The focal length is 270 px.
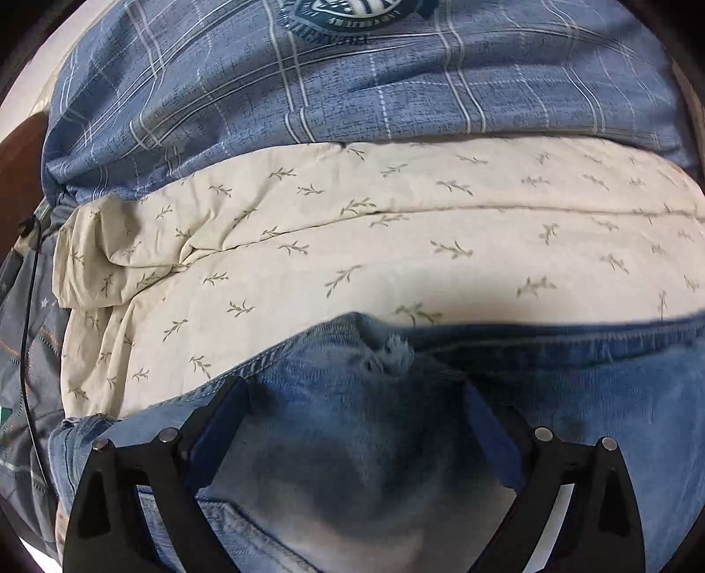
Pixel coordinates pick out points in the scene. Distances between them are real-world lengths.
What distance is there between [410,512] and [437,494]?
0.012 metres

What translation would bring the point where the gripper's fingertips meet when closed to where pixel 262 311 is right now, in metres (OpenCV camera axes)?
(-0.056, -0.029, 0.034)

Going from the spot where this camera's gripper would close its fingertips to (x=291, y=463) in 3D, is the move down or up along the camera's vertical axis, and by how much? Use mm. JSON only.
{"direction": "down", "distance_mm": 29}

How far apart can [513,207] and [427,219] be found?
0.065 meters

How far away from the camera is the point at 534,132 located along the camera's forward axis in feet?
0.589

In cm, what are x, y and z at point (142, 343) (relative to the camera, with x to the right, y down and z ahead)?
(-18.1, 3.5, 18.1)

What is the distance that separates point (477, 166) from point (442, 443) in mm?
195

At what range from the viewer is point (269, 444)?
0.320ft

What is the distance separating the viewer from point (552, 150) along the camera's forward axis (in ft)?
0.551

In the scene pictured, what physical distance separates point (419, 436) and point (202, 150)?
12.30 inches

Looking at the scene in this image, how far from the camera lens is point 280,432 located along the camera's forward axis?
0.326ft

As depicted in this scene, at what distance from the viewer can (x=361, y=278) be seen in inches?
6.17

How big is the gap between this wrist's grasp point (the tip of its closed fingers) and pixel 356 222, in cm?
10.5

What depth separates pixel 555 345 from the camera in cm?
9.3

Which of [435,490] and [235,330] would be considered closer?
[435,490]

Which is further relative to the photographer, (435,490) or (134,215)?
(134,215)

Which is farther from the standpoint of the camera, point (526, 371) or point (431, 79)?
point (431, 79)

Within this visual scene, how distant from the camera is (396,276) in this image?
152mm

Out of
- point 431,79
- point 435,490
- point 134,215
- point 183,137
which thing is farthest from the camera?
point 134,215

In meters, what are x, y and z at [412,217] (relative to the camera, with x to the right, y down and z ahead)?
(0.041, -0.057, 0.172)

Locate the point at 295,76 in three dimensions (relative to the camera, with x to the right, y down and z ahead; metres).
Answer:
(-0.052, -0.211, 0.182)

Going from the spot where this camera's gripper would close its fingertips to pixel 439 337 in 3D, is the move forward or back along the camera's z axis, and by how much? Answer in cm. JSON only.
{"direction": "back", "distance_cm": 2.4}

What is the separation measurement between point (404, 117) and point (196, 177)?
0.215 meters

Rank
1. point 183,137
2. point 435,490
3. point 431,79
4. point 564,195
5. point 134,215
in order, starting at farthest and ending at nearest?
point 134,215
point 183,137
point 431,79
point 564,195
point 435,490

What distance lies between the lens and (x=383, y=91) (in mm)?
185

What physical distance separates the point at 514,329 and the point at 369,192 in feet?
0.463

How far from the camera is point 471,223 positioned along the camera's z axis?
6.21 inches
